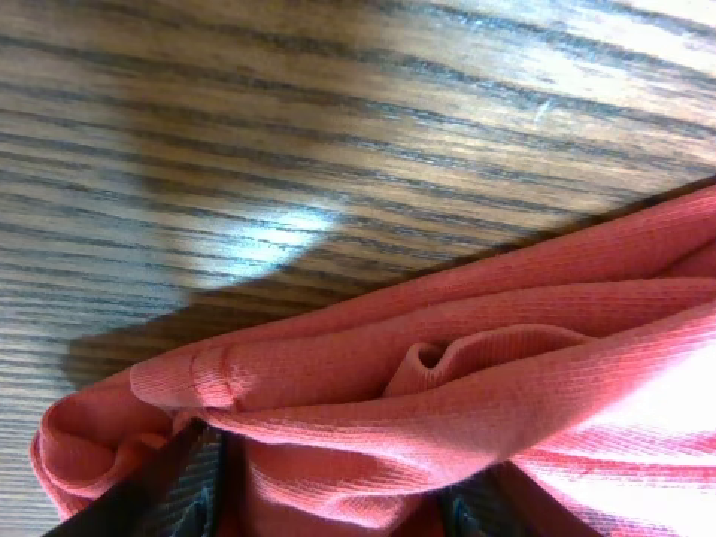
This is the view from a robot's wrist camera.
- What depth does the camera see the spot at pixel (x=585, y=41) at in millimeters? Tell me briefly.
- 63 millimetres from the camera.
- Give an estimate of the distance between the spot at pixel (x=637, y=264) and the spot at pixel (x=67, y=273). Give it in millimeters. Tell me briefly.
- ~92 millimetres
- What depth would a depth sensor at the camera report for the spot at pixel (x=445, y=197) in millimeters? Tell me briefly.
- 76 millimetres.
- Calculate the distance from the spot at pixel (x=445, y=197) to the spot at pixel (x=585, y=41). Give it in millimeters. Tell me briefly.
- Close to 27 millimetres.
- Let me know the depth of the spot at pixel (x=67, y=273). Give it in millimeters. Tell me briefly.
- Estimated at 78 millimetres.
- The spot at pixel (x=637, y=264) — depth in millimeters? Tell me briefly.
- 77 millimetres, roughly.
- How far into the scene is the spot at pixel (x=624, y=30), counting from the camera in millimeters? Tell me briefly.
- Close to 63 millimetres.
